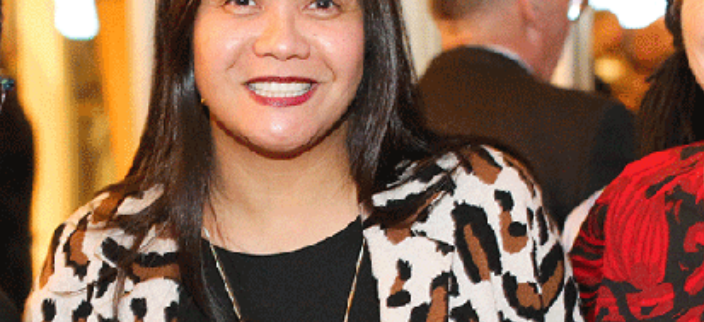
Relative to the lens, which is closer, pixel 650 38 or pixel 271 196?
pixel 271 196

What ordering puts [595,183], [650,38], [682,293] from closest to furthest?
[682,293]
[595,183]
[650,38]

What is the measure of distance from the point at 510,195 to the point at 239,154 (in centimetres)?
47

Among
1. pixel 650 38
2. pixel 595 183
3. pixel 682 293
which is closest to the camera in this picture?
pixel 682 293

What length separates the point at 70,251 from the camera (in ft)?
7.06

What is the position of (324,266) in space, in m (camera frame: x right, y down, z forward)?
(-0.05, 0.17, 2.10)

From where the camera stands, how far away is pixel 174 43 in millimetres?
2126

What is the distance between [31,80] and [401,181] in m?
5.90

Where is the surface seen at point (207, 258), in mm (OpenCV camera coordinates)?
(-246, 165, 2146)

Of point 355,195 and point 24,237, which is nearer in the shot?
point 355,195

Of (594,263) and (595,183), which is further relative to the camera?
(595,183)

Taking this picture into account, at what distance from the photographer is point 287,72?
78.6 inches

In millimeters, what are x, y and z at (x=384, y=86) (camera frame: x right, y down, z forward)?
(55, -128, 2178)

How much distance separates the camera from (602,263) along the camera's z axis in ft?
6.95

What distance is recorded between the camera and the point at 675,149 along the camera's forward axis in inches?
86.5

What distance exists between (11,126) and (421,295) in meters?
2.28

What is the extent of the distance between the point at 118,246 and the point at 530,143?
67.8 inches

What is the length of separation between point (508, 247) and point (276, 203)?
15.7 inches

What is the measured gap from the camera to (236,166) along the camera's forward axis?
85.9 inches

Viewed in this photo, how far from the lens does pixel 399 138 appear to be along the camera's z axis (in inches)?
87.0

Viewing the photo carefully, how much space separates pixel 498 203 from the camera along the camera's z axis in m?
2.08

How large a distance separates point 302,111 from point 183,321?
0.40 meters

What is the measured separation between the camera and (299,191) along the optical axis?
2.15 metres
